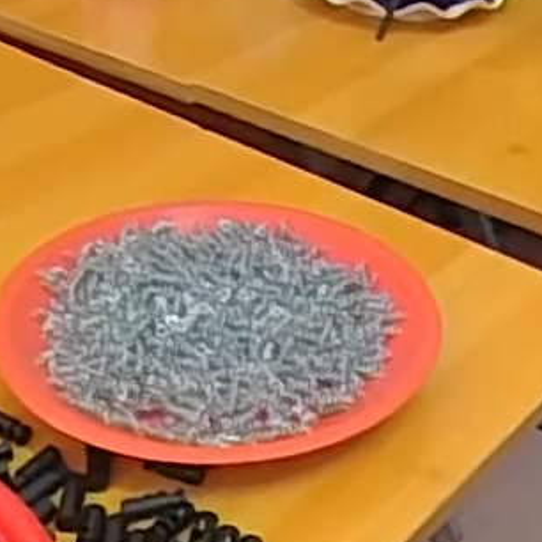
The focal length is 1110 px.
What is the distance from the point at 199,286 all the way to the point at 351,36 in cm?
42.4

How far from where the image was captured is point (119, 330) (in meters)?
0.495

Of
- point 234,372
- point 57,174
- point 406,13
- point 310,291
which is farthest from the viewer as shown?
point 406,13

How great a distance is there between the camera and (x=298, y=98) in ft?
3.169

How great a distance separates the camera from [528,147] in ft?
3.052

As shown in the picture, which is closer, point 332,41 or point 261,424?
point 261,424

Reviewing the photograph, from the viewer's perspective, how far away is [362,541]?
1.387 ft

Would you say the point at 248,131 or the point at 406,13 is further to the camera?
the point at 406,13

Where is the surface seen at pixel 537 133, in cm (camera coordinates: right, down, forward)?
(22.5, -11.6, 92.0)

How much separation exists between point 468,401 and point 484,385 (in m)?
0.015

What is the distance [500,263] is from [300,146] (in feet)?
0.664

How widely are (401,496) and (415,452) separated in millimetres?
22

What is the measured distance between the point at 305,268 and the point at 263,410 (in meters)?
0.097

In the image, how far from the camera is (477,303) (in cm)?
55.5

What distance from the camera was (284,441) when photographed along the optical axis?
1.474 ft

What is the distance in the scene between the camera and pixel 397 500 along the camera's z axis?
44.2cm

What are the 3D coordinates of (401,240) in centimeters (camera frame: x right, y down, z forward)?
(7.6, -1.8, 64.4)

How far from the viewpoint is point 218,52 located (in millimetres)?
982

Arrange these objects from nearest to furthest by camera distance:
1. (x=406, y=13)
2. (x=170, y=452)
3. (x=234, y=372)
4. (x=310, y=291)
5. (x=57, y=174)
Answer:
1. (x=170, y=452)
2. (x=234, y=372)
3. (x=310, y=291)
4. (x=57, y=174)
5. (x=406, y=13)

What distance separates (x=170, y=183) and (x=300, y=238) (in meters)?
0.155

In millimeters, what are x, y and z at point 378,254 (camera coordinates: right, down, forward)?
(53, -8, 544)

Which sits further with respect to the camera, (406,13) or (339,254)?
(406,13)

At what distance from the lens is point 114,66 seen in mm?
797
